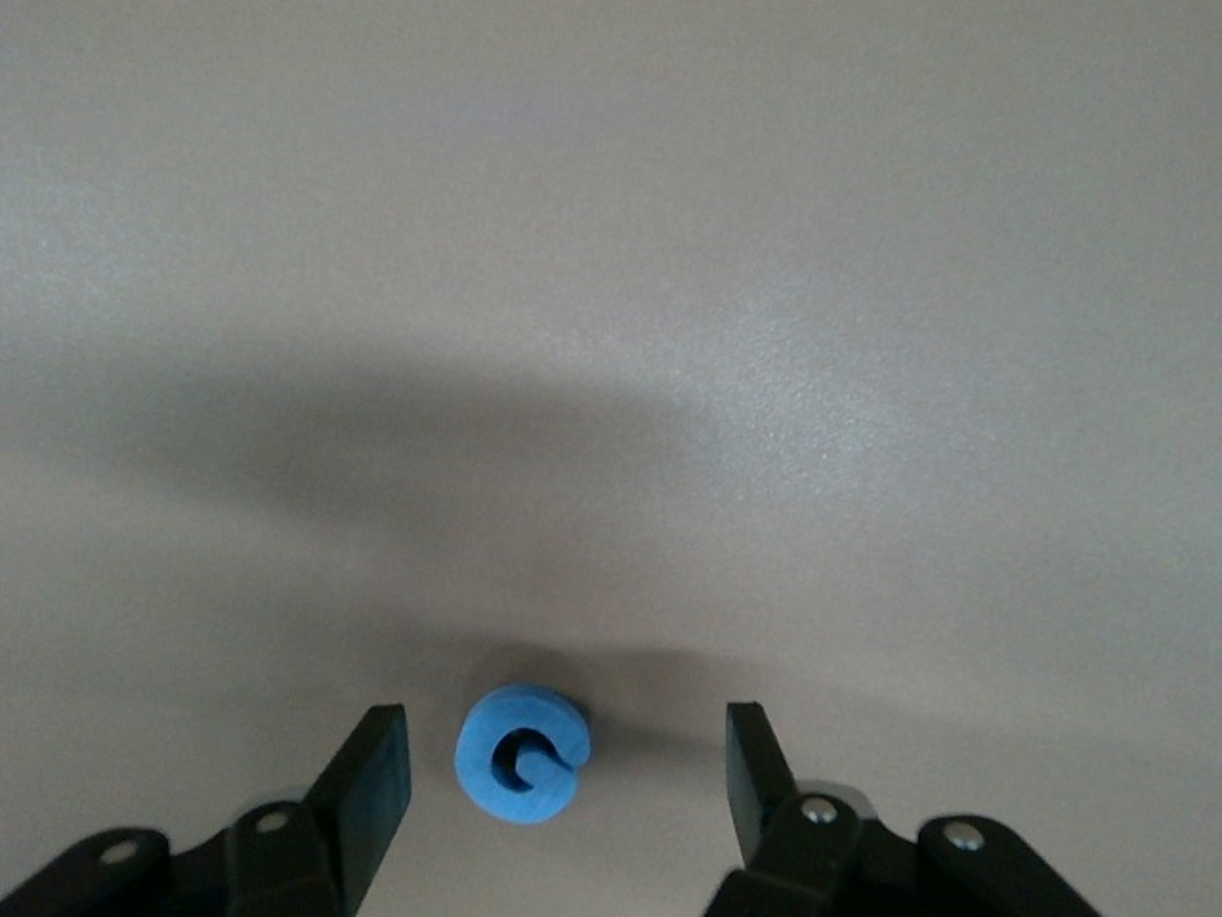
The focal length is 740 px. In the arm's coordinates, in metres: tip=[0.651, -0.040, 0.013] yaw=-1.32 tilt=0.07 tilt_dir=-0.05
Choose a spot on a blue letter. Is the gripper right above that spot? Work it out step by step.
Blue letter: pixel (520, 755)
Spot straight below the gripper: (568, 709)
Offset right in the picture ≈ -0.012 m
Offset up in the picture ≈ -0.011 m
Picture right, in the arm's axes = (cos(yaw), sin(yaw)) = (cos(-1.32), sin(-1.32)) = (0.248, -0.969)
Picture up, in the arm's axes = (-sin(yaw), cos(yaw)) = (0.969, 0.248)
Move = offset right × picture right + offset up × picture up = -0.012 × (0.248, -0.969) + (-0.011) × (0.969, 0.248) = (-0.014, 0.009) m
New position = tip + move = (0.651, -0.040) + (-0.014, 0.009) = (0.637, -0.031) m
Distance to move = √((-0.014)² + 0.009²) = 0.017 m
Lined up (within 0.02 m)? 0.017 < 0.02, so yes
